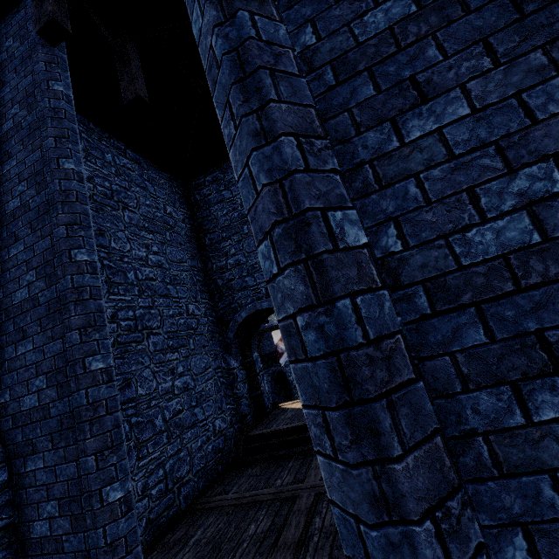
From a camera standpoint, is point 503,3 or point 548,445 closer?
point 548,445

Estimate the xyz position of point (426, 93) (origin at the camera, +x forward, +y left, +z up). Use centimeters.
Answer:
(157, -82, 105)

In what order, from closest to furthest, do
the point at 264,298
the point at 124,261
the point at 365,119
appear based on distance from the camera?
the point at 365,119
the point at 124,261
the point at 264,298

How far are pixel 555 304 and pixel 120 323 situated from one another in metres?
6.94

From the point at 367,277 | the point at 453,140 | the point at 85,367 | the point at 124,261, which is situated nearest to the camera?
the point at 367,277

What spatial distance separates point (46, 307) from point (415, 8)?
497 cm

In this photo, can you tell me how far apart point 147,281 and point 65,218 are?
3608 mm

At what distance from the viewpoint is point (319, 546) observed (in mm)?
3920

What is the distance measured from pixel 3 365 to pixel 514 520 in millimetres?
5689

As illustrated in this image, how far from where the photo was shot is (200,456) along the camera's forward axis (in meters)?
7.04

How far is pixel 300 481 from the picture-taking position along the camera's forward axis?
229 inches

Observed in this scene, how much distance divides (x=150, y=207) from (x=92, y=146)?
205cm

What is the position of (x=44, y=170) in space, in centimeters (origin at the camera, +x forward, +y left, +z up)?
(423, 356, 164)

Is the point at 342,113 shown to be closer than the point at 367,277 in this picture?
No

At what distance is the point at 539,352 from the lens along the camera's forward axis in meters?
1.27

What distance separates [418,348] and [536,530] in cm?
85

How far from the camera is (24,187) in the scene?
14.2 feet

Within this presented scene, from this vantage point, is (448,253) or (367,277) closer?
(367,277)

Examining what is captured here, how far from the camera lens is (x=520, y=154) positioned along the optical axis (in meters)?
1.38

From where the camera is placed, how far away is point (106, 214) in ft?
22.8

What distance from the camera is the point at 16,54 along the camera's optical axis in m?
4.89

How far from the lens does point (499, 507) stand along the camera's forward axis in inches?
49.1

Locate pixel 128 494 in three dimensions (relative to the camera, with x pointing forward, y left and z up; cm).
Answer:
(335, 180, -258)
